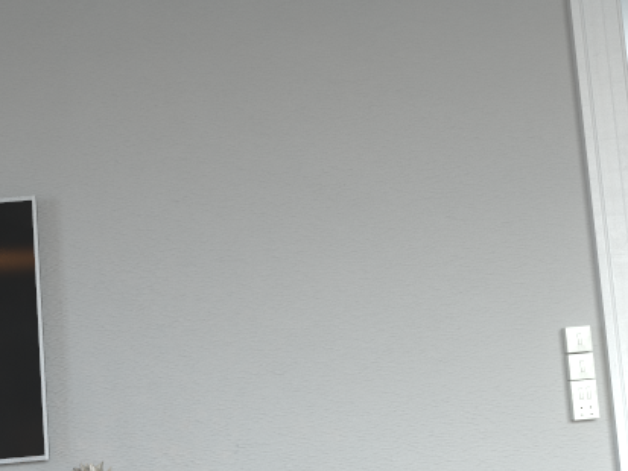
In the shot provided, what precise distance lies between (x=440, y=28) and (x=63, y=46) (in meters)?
0.91

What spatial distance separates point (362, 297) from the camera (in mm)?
3202

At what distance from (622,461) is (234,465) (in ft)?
2.95

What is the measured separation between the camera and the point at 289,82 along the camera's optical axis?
325cm

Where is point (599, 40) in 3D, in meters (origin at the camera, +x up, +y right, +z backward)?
(0.48, 0.70, -3.25)

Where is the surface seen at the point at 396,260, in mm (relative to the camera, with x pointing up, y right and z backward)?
(-59, 196, -3210)

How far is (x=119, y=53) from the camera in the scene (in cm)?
325

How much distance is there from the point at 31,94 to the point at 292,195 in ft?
2.19

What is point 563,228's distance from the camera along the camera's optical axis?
3224 mm

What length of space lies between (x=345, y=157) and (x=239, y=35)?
15.5 inches

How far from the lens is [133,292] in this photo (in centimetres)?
319

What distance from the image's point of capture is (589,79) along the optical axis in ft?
10.6

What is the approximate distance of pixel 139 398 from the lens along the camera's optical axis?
125 inches

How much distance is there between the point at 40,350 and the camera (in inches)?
124

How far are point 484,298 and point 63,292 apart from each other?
992 millimetres

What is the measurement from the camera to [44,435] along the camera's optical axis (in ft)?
10.2

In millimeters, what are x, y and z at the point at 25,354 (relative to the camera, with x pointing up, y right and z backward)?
(-272, -661, -3137)

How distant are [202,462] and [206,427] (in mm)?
80
